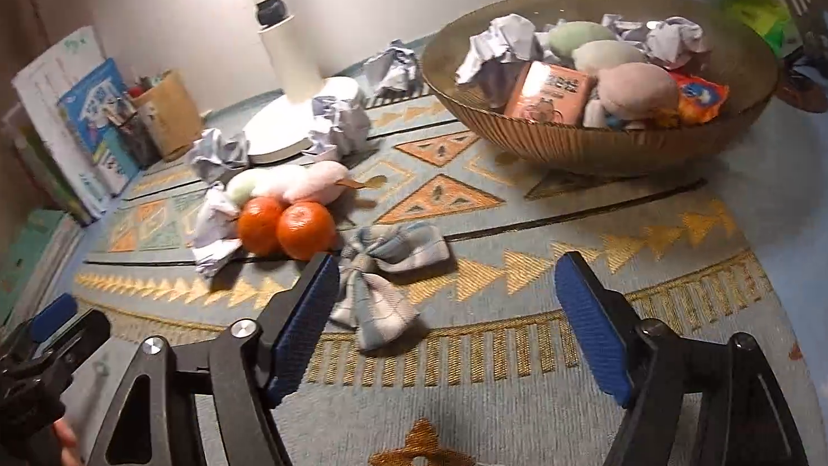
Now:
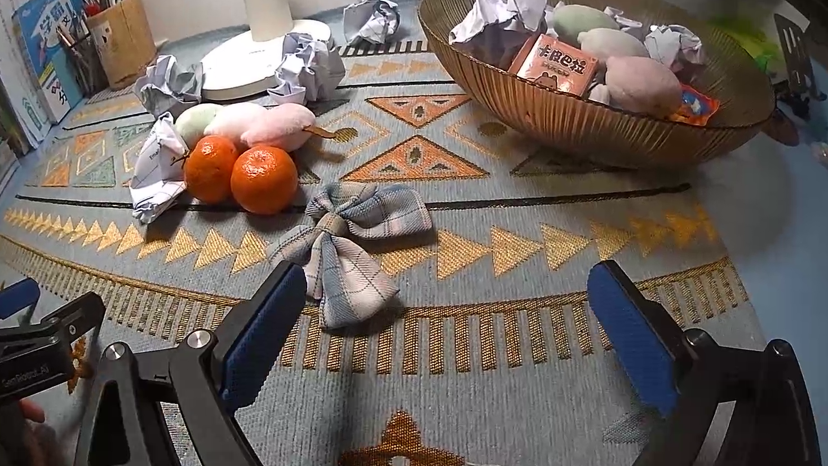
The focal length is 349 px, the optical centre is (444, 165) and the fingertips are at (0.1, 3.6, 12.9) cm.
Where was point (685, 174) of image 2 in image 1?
[695, 171]
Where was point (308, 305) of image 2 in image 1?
[346, 333]
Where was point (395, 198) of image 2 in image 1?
[416, 235]
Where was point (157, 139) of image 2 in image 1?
[211, 205]
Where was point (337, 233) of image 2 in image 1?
[367, 270]
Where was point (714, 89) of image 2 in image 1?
[725, 74]
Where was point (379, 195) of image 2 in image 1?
[402, 234]
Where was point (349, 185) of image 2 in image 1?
[378, 227]
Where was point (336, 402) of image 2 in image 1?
[368, 411]
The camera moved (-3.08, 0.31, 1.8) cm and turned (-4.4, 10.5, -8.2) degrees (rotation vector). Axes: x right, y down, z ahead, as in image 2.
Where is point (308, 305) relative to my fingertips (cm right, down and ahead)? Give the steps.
Same point in image 1: (346, 333)
Lens distortion: large, but it has little effect on this depth
With the camera's turn undone = (346, 333) rotated by (4.4, -10.5, 8.2) degrees = (254, 292)
Shift in x = 254 - 308 = -54 px
Pixels from centre = 254 - 444 = -190 px
Depth = (focal length * move right - pixels from centre * move ahead) / shift = (349 * (-3.08) - (-190) * 1.8) / (-54) = (-1074.92 - (-342)) / (-54) = -732.92 / (-54) = 13.6 cm
Right of the camera ≈ -6.0 cm
Down from the camera ≈ 6.1 cm
Offset = (right, down, depth) - fingertips = (-6.0, 6.1, 13.6) - (0.1, 3.6, 12.9) = (-6.1, 2.5, 0.7) cm
Would the fingertips close on that exact spot? no
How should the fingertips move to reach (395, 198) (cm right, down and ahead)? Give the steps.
Same point in image 1: (416, 235)
Lens distortion: small
With the camera's turn undone = (416, 235) rotated by (4.4, -10.5, 8.2) degrees = (343, 200)
Shift in x = 343 - 395 = -52 px
Pixels from centre = 343 - 444 = -101 px
Depth = (focal length * move right - pixels from centre * move ahead) / shift = (349 * (-3.08) - (-101) * 1.8) / (-52) = (-1074.92 - (-181.8)) / (-52) = -893.12 / (-52) = 17.2 cm
Right of the camera = (x - centre x) * depth / focal length = (395 - 444) * 17.2 / 349 = -2.4 cm
Down from the camera = (y - centre y) * depth / focal length = (198 - 165) * 17.2 / 349 = 1.6 cm
Offset = (right, down, depth) - fingertips = (-2.4, 1.6, 17.2) - (0.1, 3.6, 12.9) = (-2.5, -2.0, 4.3) cm
Would the fingertips close on that exact spot? no
